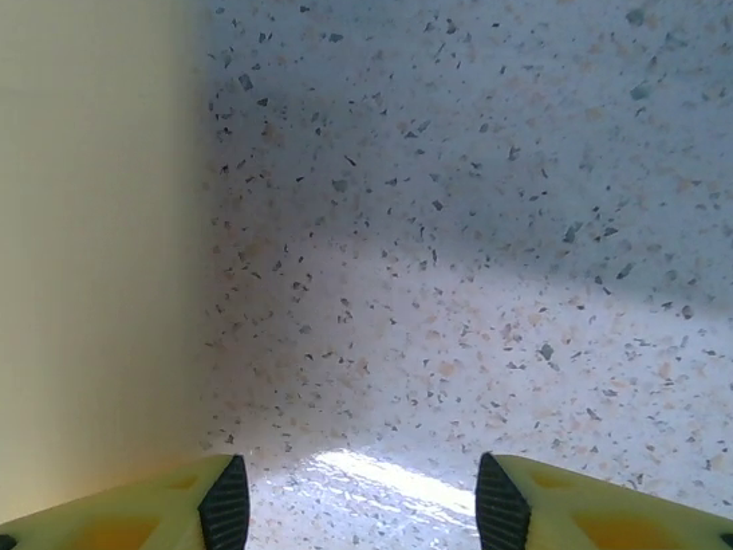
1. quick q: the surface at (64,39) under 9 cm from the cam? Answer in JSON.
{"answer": false}
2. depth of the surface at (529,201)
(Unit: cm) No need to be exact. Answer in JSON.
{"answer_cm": 14}
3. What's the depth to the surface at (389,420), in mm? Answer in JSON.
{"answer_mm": 154}
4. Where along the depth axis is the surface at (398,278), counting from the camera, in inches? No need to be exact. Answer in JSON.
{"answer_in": 6}
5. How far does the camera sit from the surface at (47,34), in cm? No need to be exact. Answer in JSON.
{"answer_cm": 16}
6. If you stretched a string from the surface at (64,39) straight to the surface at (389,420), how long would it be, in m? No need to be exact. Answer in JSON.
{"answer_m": 0.15}
